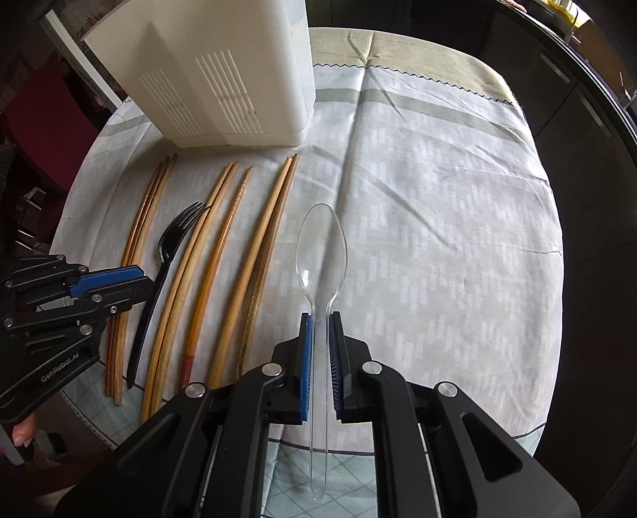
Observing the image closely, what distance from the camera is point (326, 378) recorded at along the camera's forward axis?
0.452 ft

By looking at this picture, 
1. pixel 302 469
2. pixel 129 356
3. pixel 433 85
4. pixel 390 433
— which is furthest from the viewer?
pixel 433 85

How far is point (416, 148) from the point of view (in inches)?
6.70

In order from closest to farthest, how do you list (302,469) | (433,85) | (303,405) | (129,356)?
1. (303,405)
2. (302,469)
3. (129,356)
4. (433,85)

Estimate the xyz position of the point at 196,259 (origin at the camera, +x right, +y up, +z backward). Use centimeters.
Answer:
(-8.6, 0.2, -16.2)

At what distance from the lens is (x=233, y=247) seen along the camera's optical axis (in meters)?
0.16

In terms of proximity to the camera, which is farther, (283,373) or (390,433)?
(283,373)

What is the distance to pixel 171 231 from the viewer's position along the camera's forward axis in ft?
0.55

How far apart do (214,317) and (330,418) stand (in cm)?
10.1

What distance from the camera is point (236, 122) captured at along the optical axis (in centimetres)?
15.2

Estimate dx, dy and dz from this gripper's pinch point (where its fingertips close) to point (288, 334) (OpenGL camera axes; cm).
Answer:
(-1.9, -0.8, -1.8)

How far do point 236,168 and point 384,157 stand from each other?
11.6 centimetres

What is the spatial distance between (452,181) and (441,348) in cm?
12.3

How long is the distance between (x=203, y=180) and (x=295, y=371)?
0.17 m

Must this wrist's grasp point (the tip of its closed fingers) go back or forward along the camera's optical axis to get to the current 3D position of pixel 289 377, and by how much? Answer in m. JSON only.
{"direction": "back", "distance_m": 0.049}

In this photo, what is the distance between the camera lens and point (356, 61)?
20.6 centimetres

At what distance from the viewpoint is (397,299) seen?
0.15 m

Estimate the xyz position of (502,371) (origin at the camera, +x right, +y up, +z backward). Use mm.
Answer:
(133, -78, -126)

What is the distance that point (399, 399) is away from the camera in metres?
0.06

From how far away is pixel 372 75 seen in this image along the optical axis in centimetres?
19.7

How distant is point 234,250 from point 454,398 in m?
0.15

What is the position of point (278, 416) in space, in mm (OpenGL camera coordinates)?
(-12, -49, -67)

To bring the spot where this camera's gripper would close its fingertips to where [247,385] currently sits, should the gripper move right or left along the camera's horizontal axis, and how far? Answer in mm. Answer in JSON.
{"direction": "left", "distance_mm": 24}

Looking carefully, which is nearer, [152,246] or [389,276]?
[389,276]

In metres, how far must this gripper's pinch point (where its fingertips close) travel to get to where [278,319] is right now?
0.03

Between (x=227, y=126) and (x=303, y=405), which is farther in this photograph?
(x=227, y=126)

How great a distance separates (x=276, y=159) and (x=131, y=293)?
144 mm
